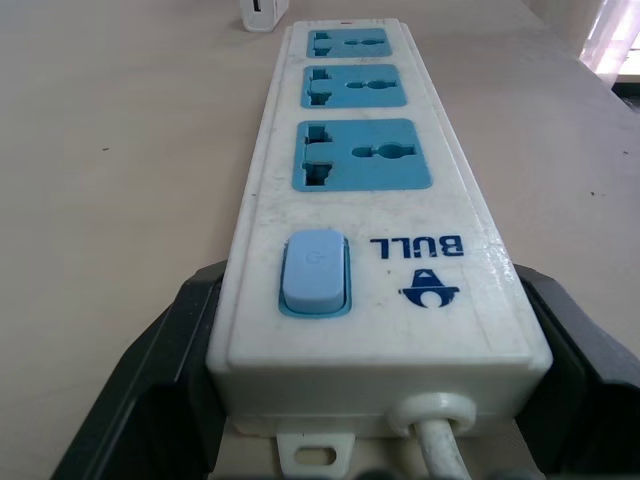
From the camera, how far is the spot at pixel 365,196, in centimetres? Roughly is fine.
Approx. 9 centimetres.
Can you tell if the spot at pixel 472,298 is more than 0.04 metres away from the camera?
Yes.
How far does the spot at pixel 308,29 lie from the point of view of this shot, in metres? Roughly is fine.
Approx. 0.17 metres.
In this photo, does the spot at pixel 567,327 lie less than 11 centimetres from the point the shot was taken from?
Yes.
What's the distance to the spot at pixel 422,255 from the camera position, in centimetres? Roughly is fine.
Approx. 8 centimetres.
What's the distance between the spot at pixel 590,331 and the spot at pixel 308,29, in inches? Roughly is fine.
Approx. 6 inches.
